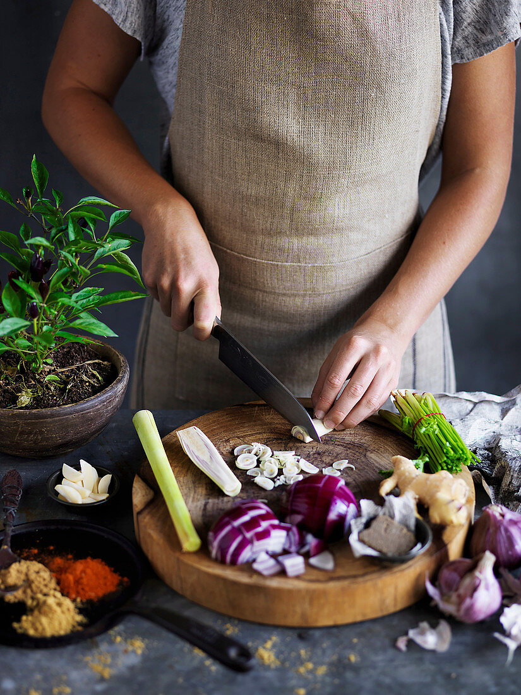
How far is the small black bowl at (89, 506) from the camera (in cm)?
95.3
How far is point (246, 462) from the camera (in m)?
0.981
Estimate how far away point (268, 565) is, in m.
0.756
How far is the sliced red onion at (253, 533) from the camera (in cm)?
77.0
